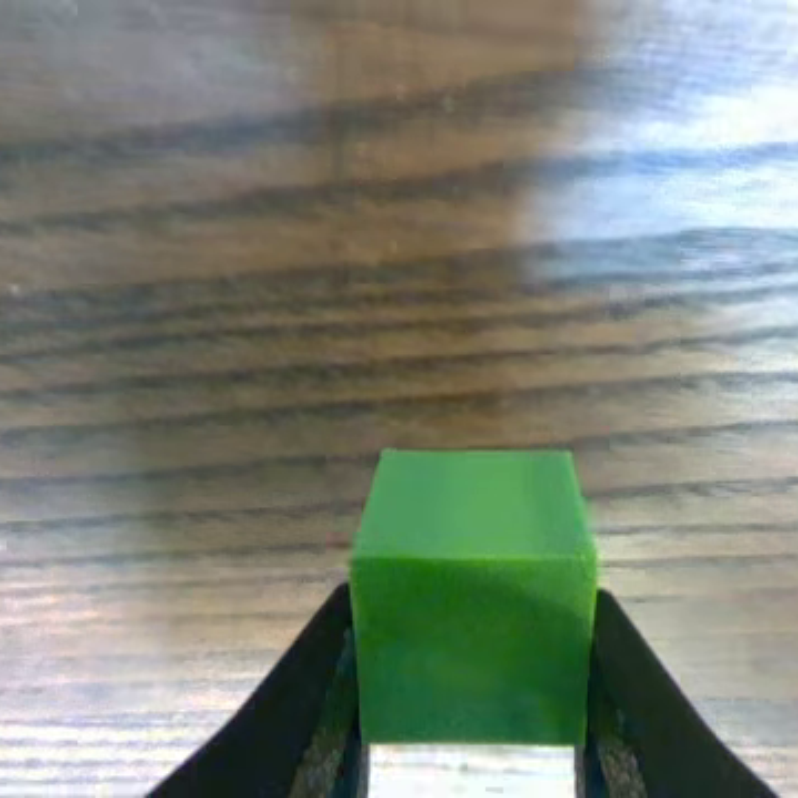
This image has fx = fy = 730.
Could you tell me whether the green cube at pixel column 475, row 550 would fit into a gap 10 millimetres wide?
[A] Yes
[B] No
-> B
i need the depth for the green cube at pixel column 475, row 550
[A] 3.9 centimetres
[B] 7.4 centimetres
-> B
